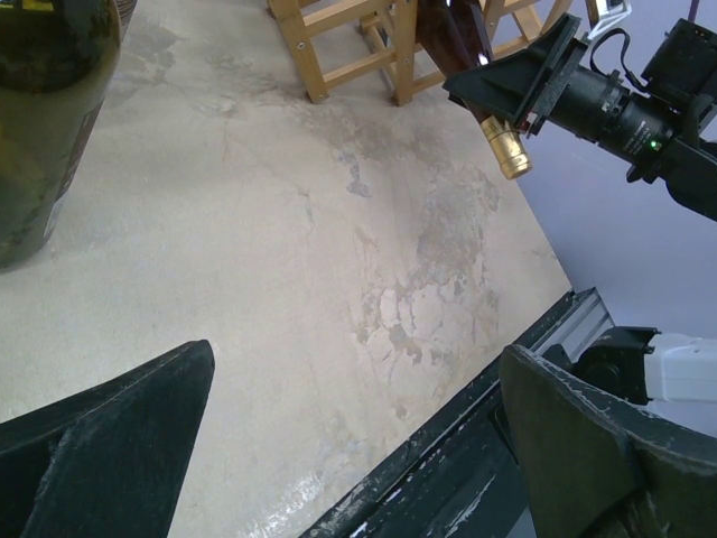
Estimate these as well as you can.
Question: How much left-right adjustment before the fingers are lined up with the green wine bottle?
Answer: Left 120 mm

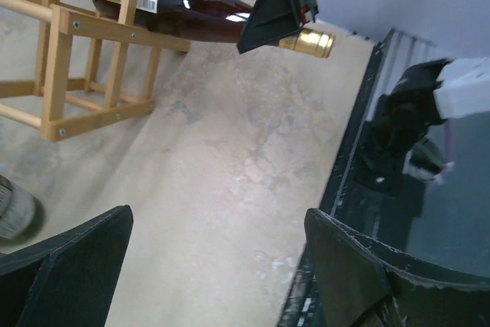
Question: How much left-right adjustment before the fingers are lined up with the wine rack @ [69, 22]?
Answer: Left 136 mm

